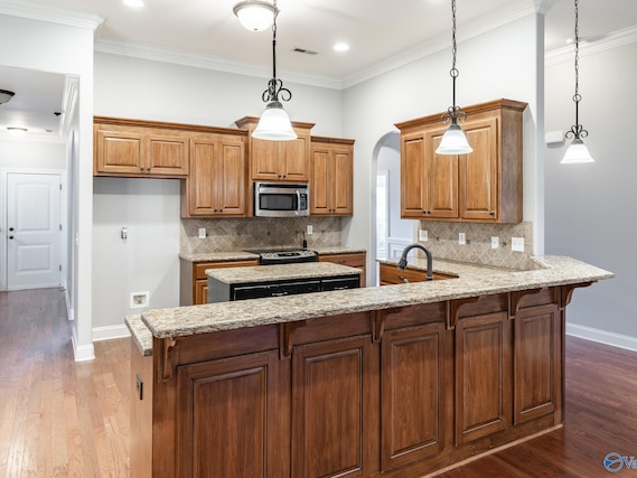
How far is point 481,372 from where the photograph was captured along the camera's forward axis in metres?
2.58

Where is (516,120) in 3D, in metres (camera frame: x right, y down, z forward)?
(1.67, -1.00, 3.88)

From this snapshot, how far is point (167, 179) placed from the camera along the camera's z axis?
5.18 metres

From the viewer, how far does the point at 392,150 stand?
8.66 metres

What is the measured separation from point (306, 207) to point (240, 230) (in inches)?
33.7

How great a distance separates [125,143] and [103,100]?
0.60m

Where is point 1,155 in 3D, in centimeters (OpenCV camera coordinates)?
(-553, -146, 800)

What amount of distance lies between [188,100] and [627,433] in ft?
16.7

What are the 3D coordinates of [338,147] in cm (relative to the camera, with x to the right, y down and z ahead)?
(27, -121, 606)

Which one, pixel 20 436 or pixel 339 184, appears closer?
pixel 20 436

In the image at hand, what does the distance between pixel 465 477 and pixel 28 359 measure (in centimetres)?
394

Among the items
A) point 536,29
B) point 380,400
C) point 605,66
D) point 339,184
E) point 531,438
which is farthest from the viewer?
point 339,184

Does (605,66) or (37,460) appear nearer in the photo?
(37,460)

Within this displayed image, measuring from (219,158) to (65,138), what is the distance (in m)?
4.58

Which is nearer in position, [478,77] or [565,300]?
[565,300]

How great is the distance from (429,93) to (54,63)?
143 inches

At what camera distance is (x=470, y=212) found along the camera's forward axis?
13.2 ft

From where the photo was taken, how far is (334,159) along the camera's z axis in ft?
19.7

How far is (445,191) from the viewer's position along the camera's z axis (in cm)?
426

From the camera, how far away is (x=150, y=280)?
5.16 meters

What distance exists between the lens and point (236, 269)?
4.19m

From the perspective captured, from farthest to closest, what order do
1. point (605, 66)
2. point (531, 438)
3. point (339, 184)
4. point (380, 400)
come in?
point (339, 184), point (605, 66), point (531, 438), point (380, 400)

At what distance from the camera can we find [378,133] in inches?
225
